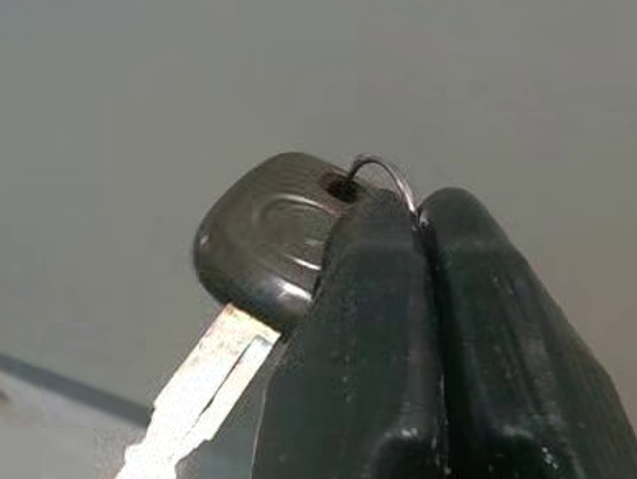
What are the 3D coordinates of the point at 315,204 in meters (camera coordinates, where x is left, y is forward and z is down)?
(0.000, 0.104, -0.006)

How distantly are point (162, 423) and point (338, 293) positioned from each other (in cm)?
4.1

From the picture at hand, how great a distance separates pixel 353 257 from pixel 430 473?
0.94 inches

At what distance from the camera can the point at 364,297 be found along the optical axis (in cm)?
6.8

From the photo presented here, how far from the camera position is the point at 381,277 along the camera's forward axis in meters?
0.070

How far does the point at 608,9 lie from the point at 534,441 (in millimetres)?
72

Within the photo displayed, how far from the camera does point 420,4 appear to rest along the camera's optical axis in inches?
4.33

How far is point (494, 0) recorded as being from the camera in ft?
0.343

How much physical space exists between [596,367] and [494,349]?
0.44 inches

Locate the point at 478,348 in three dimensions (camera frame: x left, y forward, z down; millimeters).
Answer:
(-15, 64, 10)

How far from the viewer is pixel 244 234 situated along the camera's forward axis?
0.098 meters

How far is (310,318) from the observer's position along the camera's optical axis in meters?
0.070

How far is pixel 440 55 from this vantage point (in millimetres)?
110

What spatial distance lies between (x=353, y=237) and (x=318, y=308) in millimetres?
12

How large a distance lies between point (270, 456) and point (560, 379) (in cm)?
2.7

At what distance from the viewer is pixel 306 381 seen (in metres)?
0.063

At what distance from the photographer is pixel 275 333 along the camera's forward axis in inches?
3.70

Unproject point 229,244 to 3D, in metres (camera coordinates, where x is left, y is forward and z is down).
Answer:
(0.013, 0.097, 0.001)
